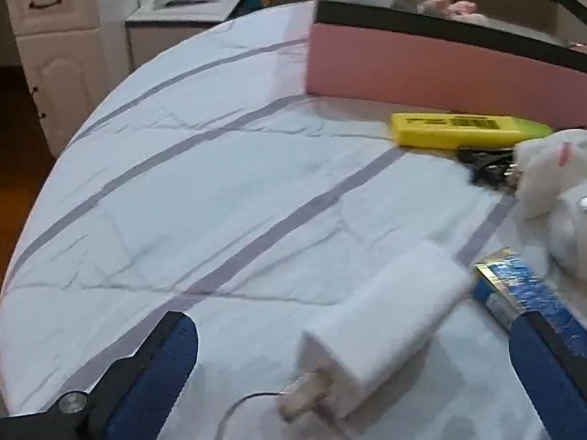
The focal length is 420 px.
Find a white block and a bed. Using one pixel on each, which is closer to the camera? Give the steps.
White block: at (387, 330), depth ≈ 10.3 cm
Bed: at (237, 188), depth ≈ 17.5 cm
Comparison: 10.3 < 17.5
Closer to the camera: white block
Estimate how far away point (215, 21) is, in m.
0.957
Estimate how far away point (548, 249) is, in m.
0.177
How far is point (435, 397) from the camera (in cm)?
12.2
